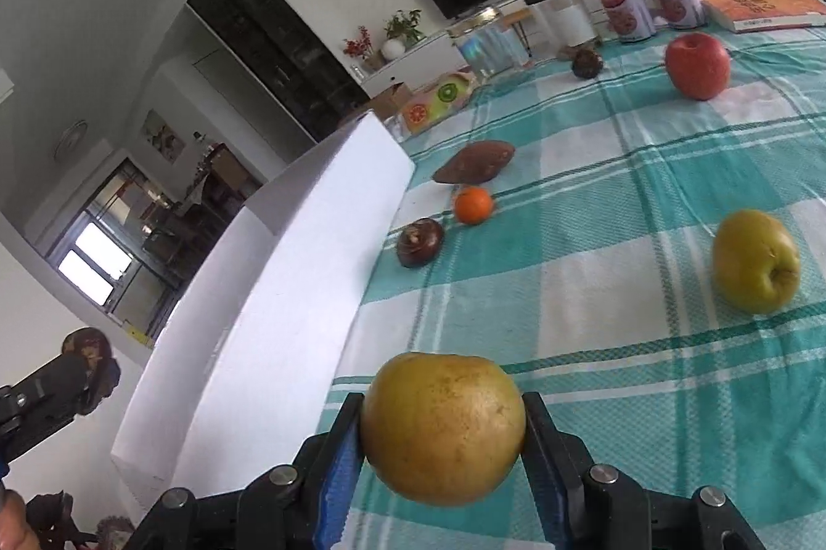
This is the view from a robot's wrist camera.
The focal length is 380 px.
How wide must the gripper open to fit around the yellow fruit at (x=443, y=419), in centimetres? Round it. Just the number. 4
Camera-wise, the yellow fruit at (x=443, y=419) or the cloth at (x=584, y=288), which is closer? yellow fruit
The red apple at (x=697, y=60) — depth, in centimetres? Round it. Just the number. 22
